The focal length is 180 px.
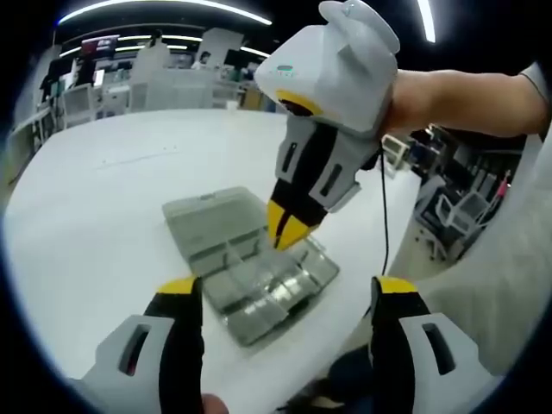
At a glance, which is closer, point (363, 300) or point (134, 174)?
point (363, 300)

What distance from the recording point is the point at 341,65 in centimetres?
6.5

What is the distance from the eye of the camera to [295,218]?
15.4 centimetres

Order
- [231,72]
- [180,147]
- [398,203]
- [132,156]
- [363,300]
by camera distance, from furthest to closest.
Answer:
[231,72] → [398,203] → [180,147] → [132,156] → [363,300]

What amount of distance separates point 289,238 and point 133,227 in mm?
260

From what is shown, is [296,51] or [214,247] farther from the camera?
[214,247]

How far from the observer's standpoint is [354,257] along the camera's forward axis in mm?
326

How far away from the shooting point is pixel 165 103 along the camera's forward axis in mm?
817

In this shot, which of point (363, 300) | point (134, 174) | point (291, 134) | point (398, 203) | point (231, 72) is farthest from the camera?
point (231, 72)

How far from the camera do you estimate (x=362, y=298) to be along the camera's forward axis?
25.1cm

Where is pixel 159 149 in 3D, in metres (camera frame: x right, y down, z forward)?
(-0.363, -0.149, 0.434)

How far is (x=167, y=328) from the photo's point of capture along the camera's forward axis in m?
0.050

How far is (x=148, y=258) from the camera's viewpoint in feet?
0.653

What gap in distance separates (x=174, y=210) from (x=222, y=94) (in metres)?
2.818

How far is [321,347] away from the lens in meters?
0.174

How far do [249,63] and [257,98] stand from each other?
1.082 m

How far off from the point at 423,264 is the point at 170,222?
238.7cm

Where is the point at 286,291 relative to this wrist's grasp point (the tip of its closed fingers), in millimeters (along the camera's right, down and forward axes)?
(7, 76, 109)

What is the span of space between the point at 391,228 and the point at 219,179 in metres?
0.472

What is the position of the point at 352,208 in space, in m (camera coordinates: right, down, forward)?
(0.185, 0.021, 0.473)

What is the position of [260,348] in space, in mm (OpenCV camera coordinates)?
(-28, 171, 159)

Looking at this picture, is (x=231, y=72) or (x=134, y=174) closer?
(x=134, y=174)

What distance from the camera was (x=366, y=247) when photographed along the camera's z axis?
0.360 m

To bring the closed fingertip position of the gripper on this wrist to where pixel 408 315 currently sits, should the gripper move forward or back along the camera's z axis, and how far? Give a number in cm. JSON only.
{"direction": "back", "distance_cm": 6.5}

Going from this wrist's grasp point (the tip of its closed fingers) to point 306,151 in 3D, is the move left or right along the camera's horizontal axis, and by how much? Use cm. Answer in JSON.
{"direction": "right", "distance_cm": 2.1}

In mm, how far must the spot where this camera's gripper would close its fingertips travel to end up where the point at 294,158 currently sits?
91

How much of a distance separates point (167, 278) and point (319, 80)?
0.852 feet
